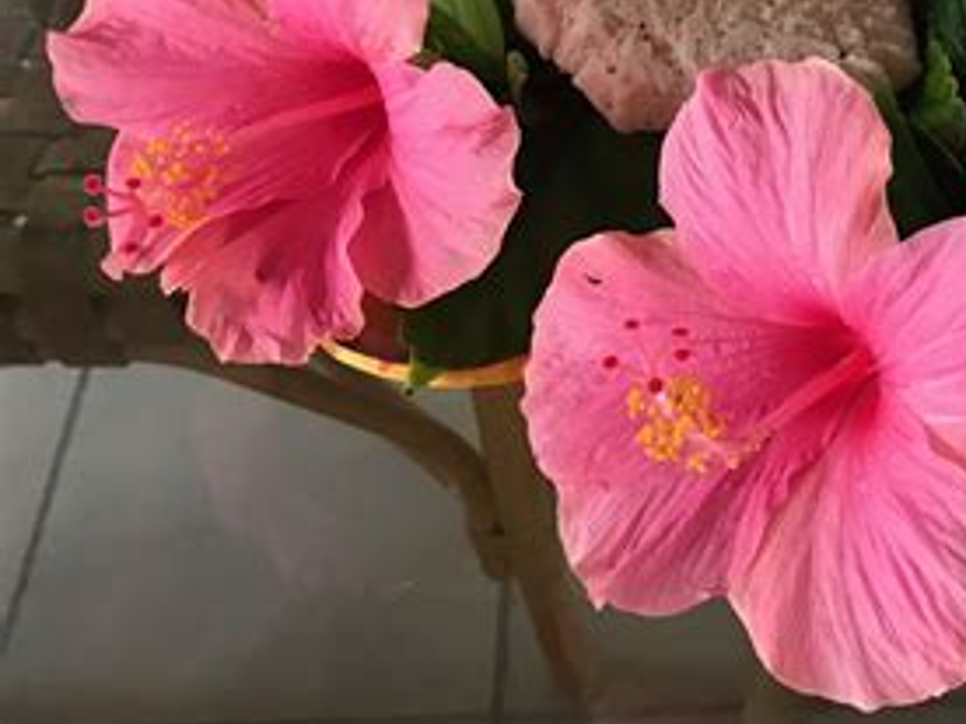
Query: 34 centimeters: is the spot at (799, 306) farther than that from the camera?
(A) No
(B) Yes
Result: B
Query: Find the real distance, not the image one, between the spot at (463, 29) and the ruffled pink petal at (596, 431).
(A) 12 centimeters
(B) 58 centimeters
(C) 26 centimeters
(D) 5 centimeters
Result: A
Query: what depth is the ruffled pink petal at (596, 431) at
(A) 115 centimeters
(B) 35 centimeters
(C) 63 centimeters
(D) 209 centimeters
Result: C
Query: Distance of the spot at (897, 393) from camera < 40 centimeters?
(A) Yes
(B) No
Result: B
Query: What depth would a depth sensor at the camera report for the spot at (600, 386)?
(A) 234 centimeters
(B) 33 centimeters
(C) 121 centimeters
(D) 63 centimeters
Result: D
